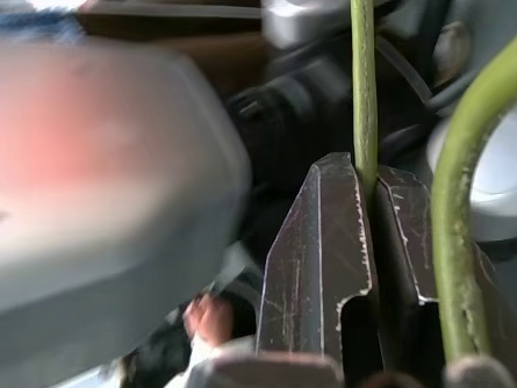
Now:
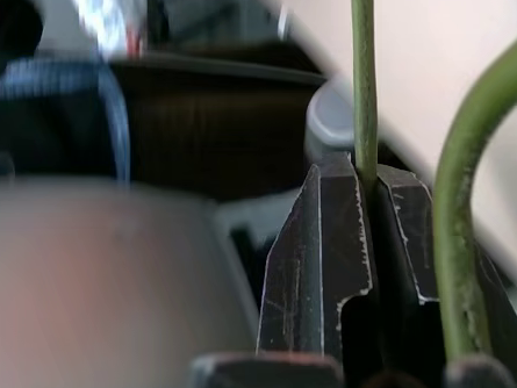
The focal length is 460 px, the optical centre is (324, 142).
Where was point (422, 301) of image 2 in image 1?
on the gripper
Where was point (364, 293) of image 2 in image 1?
on the gripper
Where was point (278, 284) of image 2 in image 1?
on the gripper
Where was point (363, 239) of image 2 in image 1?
on the gripper
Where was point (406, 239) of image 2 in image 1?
on the gripper
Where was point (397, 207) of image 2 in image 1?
on the gripper
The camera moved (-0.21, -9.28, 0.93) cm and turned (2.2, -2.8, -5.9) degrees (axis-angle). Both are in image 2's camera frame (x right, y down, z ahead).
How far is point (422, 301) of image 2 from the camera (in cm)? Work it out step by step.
Same point in image 1: it moves with the camera, so can't triangulate
Depth by eye ≈ 5.6 cm
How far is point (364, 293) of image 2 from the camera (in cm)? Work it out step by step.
Same point in image 1: it moves with the camera, so can't triangulate
Depth by eye ≈ 5.6 cm
